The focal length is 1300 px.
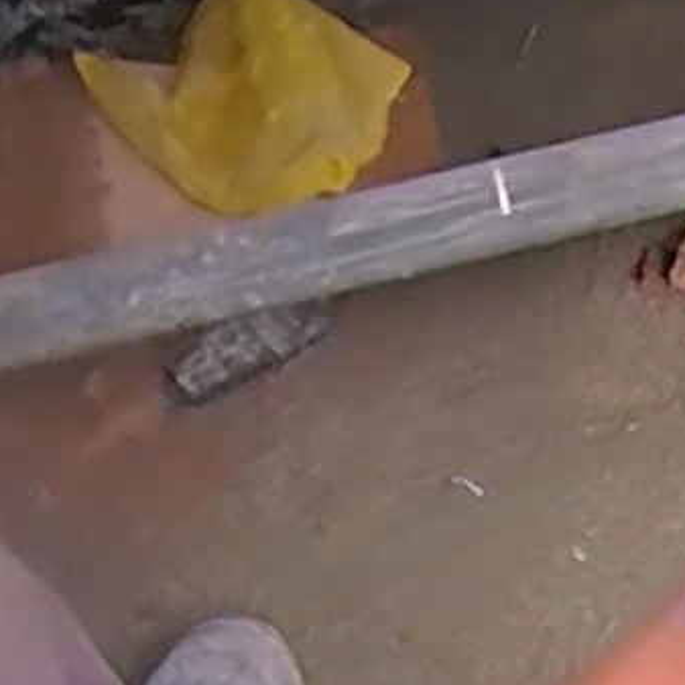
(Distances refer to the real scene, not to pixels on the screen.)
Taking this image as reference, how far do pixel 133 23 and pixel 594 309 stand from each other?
0.407 meters

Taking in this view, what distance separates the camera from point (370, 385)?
2.890 ft

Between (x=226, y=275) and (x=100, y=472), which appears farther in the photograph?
(x=100, y=472)

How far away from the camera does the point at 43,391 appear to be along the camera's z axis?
0.853 meters

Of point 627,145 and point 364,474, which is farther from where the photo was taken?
point 364,474

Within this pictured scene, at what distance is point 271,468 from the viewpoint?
878 millimetres

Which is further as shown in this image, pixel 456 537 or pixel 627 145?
pixel 456 537

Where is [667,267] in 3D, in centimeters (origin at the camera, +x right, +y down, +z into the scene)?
(22.4, -5.2, 87.9)

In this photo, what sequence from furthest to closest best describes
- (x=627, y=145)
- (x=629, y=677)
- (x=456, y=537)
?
(x=456, y=537) > (x=627, y=145) > (x=629, y=677)

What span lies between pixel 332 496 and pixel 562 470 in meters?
0.149

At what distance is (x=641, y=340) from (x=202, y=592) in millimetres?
330

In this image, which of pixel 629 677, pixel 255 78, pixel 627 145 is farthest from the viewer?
pixel 255 78

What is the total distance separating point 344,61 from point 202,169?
0.137 m

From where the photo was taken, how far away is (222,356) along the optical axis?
0.881 metres

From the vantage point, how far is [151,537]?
2.851ft

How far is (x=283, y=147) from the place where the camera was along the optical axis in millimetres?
937

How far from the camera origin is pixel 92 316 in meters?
0.678

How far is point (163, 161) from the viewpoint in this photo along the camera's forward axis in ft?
3.361

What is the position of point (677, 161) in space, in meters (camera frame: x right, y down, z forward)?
(0.171, -0.093, 0.652)

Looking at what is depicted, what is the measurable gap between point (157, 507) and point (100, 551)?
46 millimetres

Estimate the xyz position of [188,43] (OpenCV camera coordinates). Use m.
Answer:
(-0.112, -0.221, 0.995)

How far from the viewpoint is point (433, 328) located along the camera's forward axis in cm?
87.1

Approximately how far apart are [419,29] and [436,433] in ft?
1.191
